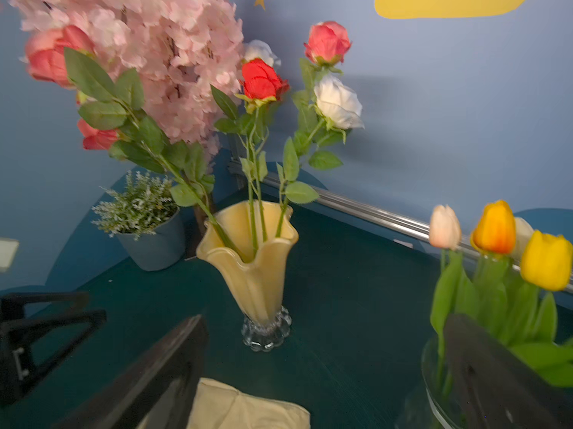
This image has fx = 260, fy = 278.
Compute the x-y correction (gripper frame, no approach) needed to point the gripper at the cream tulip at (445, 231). The in-plane displacement from the gripper axis to the cream tulip at (445, 231) amounts to 13.8 cm right and 7.9 cm down.
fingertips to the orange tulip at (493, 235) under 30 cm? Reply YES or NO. YES
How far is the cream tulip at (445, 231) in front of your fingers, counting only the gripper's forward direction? Something like 17.4 cm.
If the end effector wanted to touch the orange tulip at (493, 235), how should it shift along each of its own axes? Shift 15.7 cm right, 5.2 cm down and 13.1 cm forward.
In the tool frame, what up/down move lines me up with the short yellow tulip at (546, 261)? Move the gripper 6.3 cm down.
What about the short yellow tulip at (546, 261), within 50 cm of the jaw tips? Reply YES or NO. YES
